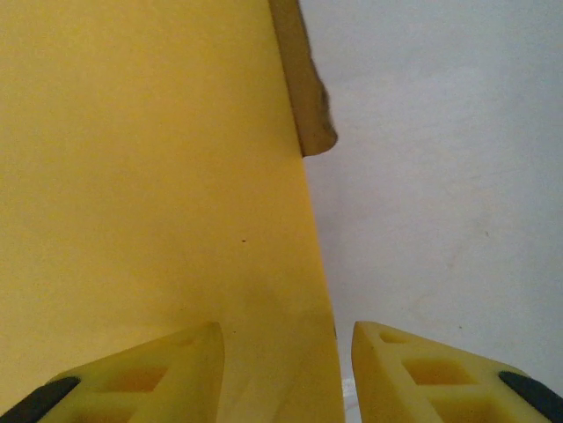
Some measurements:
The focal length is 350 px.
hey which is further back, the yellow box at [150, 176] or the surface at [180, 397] The yellow box at [150, 176]
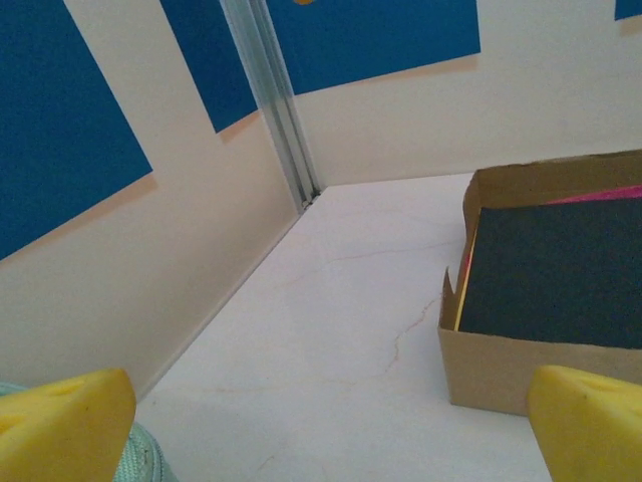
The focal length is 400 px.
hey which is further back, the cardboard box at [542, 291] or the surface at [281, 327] The surface at [281, 327]
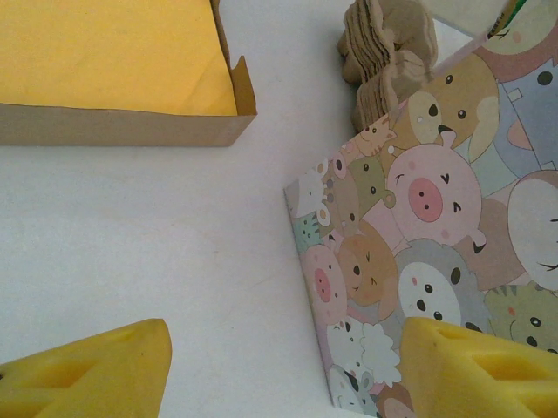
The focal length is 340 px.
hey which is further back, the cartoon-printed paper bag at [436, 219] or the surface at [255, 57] The surface at [255, 57]
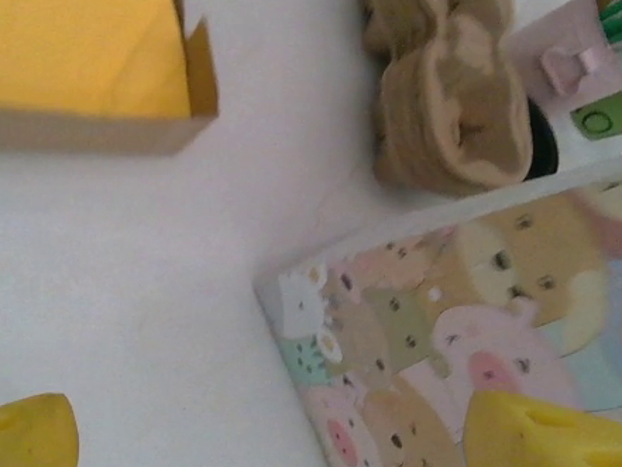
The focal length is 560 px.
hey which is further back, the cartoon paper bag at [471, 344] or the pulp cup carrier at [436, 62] The pulp cup carrier
